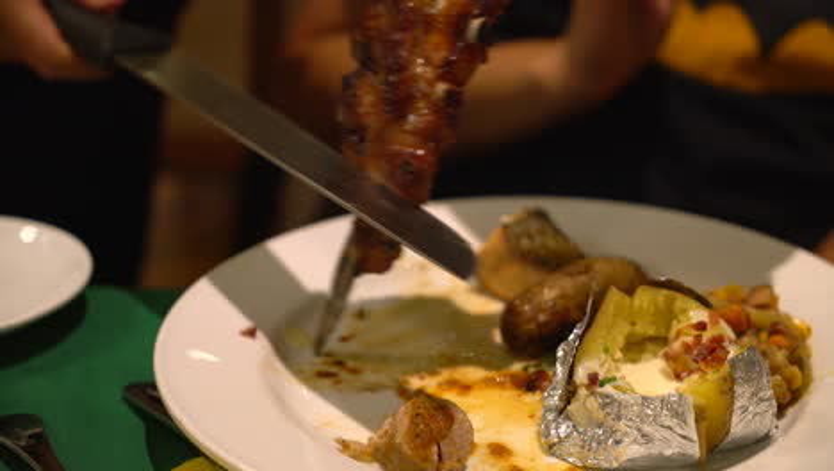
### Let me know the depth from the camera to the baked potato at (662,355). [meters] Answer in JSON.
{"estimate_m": 0.596}

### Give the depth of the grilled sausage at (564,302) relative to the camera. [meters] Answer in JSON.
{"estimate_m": 0.639}

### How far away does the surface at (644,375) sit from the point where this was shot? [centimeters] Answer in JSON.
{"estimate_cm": 58.8}

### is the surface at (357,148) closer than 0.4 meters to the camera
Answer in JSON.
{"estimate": false}

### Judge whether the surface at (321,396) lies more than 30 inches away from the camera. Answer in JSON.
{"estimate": false}

